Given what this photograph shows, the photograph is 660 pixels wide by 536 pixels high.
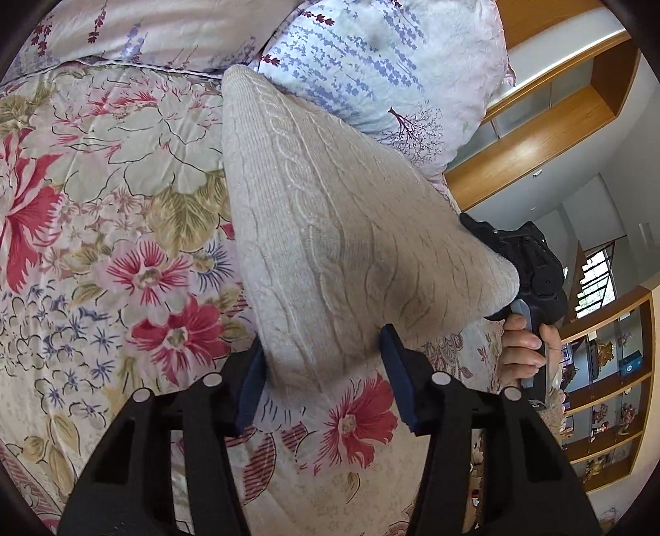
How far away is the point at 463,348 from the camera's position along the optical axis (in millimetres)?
272

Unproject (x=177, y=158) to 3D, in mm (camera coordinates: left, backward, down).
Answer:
(90, -121, -66)

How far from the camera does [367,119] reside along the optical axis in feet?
0.856

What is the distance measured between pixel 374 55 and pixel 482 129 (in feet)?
4.659

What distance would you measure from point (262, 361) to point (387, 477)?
120mm

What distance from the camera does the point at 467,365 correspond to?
0.861ft

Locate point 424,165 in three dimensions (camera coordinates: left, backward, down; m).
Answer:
(-0.154, -0.362, -0.168)

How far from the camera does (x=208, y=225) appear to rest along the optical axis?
0.124 meters

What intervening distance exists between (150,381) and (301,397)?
2.67 inches

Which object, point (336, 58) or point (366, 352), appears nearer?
point (366, 352)

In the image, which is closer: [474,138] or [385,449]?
[385,449]

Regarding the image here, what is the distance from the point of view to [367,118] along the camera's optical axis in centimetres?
25.8

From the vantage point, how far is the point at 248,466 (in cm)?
8.2

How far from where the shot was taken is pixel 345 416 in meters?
0.130

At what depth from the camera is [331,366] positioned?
0.106 m

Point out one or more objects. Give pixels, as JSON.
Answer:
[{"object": "beige cable-knit garment", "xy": [330, 231]}, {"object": "floral bedspread", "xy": [103, 215]}]

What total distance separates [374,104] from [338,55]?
0.074m

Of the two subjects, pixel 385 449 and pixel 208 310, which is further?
pixel 385 449
